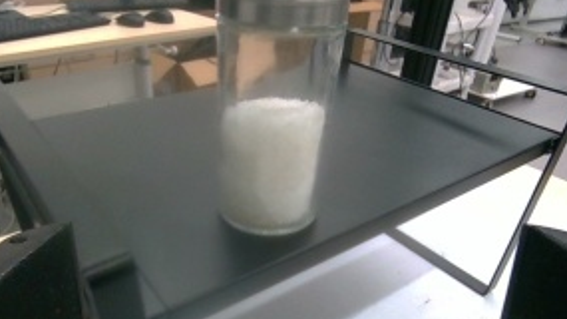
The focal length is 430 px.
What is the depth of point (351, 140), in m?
0.275
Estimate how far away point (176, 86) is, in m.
2.296
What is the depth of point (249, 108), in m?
0.158
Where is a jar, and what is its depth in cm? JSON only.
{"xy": [281, 20], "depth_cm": 13.8}
